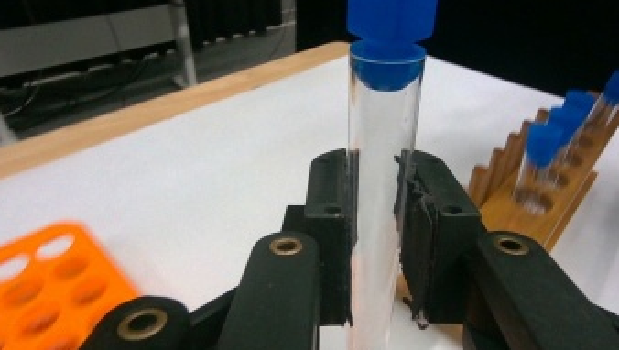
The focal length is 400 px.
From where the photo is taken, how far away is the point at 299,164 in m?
0.389

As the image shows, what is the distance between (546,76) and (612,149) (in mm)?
578

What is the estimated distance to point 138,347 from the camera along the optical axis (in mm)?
54

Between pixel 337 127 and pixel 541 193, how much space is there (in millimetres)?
259

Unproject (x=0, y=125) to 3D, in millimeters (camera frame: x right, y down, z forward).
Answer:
(-1100, -178, 1492)

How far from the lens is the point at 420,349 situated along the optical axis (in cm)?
23.3

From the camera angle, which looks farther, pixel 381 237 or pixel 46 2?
pixel 46 2

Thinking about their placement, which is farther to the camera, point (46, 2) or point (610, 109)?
point (46, 2)

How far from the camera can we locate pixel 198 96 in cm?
54.6

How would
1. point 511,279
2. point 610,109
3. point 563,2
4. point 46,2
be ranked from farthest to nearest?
point 46,2 > point 563,2 > point 610,109 > point 511,279

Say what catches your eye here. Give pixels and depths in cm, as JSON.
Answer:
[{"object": "blue-capped test tube", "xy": [381, 178], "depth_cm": 7.5}]

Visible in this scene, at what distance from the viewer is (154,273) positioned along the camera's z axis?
0.279 meters

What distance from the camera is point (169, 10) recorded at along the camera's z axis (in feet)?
5.725

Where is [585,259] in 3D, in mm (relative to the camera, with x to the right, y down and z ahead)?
(211, 65, 289)

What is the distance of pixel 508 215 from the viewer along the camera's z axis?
20.1 centimetres

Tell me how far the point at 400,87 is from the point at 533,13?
1.029 meters

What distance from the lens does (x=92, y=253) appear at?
9.08 inches

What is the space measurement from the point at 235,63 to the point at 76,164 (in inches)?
79.62
